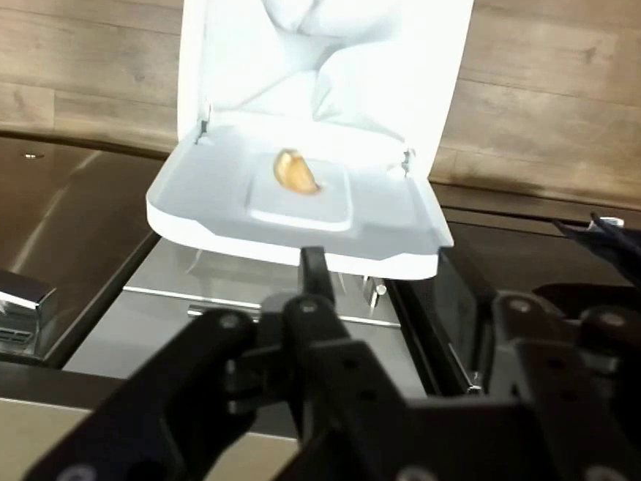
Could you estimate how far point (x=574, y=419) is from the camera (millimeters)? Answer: About 86 millimeters
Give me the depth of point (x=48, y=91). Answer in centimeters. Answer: About 114.4 centimeters
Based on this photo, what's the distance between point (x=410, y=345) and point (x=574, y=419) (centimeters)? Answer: About 46.0 centimeters
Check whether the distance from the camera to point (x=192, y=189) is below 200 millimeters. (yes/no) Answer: No
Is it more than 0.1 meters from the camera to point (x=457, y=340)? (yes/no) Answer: Yes
